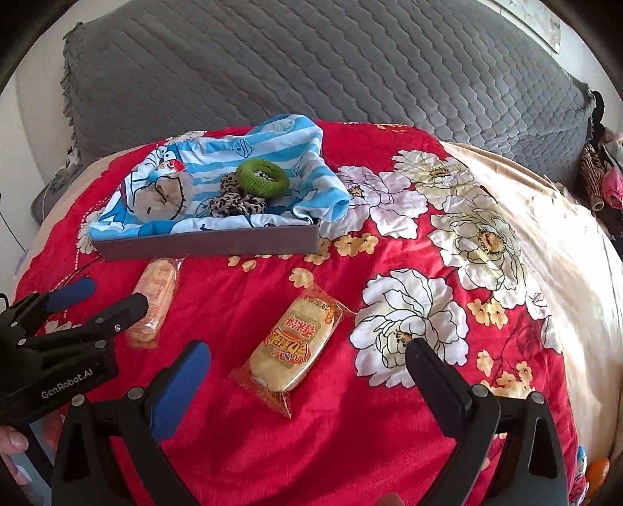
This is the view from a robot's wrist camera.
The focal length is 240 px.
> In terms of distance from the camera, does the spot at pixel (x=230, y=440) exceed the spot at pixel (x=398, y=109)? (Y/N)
N
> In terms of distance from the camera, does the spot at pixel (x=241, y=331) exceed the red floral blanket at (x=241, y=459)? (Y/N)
Y
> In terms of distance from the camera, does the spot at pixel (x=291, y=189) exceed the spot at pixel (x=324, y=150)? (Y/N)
N
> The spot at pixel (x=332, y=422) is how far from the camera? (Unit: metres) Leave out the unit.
0.144
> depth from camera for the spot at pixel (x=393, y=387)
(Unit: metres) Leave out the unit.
0.151
